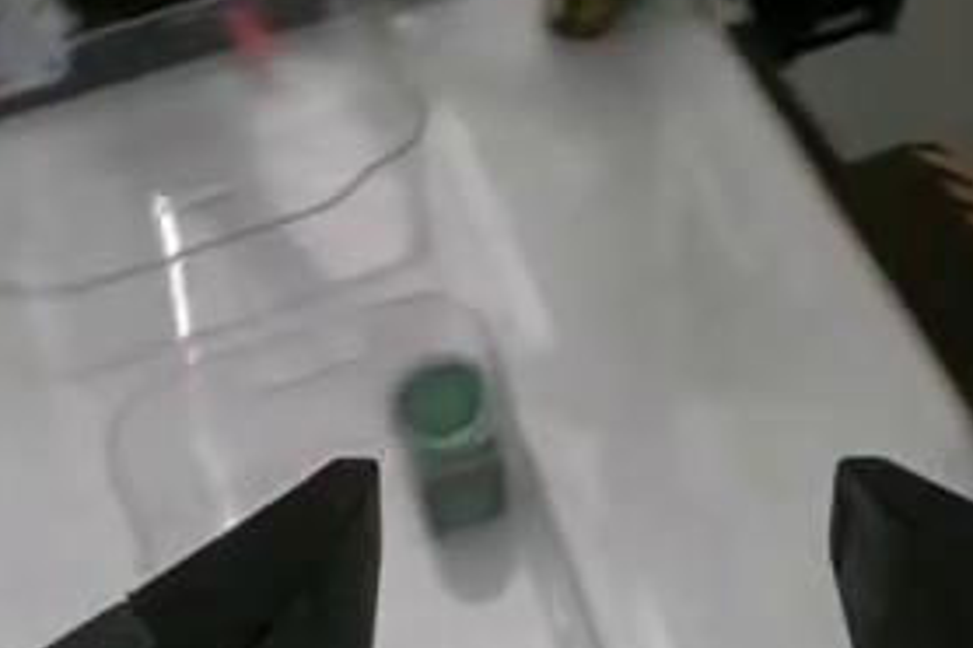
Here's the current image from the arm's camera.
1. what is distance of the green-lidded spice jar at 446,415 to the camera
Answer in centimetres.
47.0 centimetres
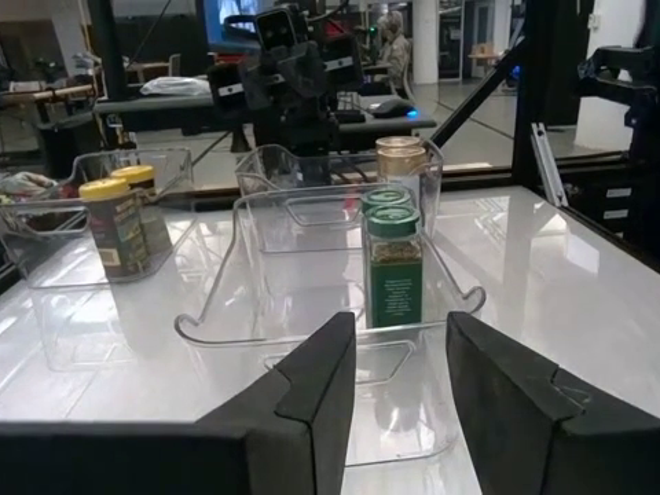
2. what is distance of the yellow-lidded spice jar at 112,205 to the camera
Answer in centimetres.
49.0 centimetres
